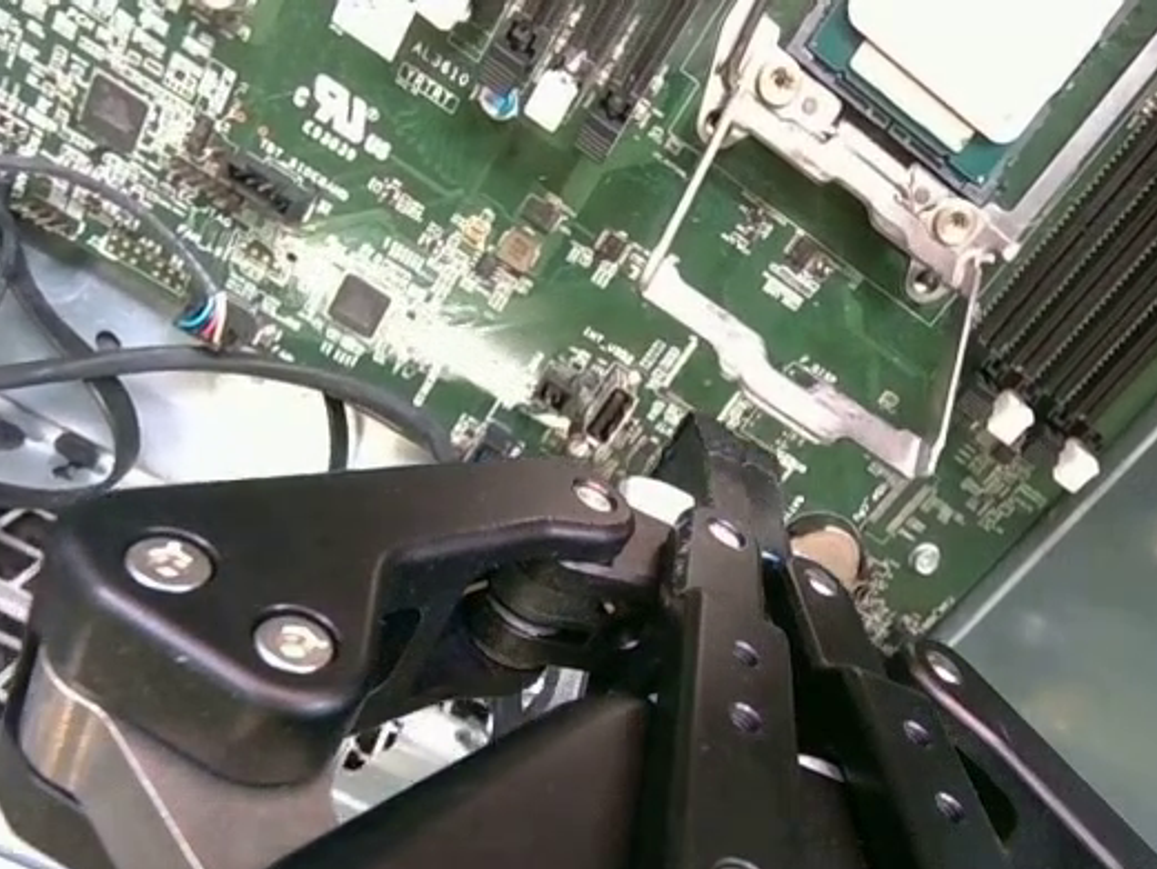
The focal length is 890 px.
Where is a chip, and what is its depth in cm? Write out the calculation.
Location: (116, 112)
Edges: (98, 144), (125, 90)
Span in pixels = sqrt((125 - 98)^2 + (144 - 90)^2) = 60 px
Physical span: about 1.2 cm
Distance = focal length * physical span / span in pixels = 890 * 1.2 / 60 = 17.8 cm
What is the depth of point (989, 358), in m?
0.193
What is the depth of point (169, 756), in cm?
6.6
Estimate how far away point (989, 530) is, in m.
0.221
